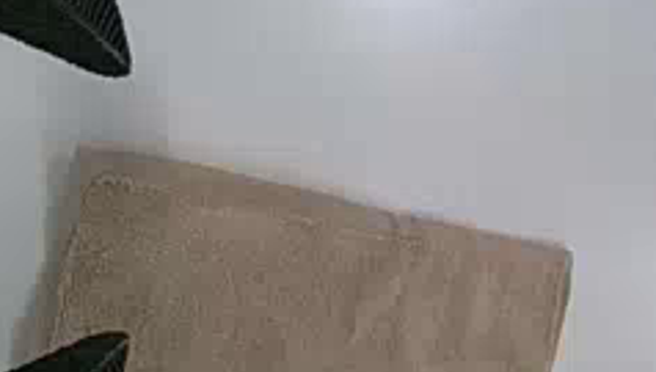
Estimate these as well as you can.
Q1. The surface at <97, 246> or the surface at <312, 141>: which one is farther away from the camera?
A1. The surface at <312, 141>.

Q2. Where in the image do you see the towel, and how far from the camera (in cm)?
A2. <323, 356>, 32cm

